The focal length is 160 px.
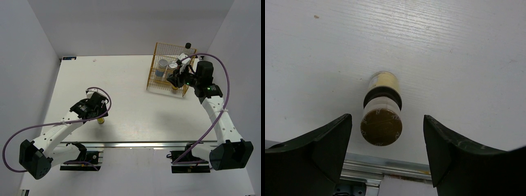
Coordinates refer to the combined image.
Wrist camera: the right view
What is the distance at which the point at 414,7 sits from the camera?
22.2 cm

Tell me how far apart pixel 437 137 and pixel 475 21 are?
21.1cm

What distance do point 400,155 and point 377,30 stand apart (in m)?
0.211

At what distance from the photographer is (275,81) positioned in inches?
9.50

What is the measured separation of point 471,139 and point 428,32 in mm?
197

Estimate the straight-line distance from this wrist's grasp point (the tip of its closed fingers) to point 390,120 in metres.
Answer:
0.045

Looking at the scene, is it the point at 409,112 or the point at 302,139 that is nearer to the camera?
the point at 302,139

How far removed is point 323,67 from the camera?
239 millimetres

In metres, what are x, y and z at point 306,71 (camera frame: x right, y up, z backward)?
(-0.129, 0.042, -0.239)

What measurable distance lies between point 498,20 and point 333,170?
28.2 cm

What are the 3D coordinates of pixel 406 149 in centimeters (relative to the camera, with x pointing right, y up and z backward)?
(2.6, -8.8, -28.4)

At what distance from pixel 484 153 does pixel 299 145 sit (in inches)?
3.23

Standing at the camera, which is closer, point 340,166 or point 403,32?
point 340,166

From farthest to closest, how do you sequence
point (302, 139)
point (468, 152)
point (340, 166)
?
point (340, 166) > point (302, 139) > point (468, 152)

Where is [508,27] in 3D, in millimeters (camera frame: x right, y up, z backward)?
(172, 107, -234)

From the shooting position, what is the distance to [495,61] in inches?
9.74

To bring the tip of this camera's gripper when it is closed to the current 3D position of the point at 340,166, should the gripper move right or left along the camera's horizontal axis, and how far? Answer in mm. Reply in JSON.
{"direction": "left", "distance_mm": 34}

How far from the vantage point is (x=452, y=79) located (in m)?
0.253

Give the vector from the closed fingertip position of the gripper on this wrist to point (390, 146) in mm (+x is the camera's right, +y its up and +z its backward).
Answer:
(2, -65, -131)

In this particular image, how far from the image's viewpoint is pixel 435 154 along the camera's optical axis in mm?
103

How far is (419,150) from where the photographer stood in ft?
0.937

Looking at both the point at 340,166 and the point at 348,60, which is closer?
the point at 340,166

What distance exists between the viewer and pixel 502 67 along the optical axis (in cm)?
25.1

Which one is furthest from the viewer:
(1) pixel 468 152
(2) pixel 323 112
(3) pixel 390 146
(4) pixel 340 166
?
(3) pixel 390 146

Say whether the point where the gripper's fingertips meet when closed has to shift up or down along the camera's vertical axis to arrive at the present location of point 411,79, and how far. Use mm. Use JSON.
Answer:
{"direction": "up", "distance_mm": 48}

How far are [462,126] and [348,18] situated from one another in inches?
9.80

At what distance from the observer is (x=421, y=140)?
0.280 metres
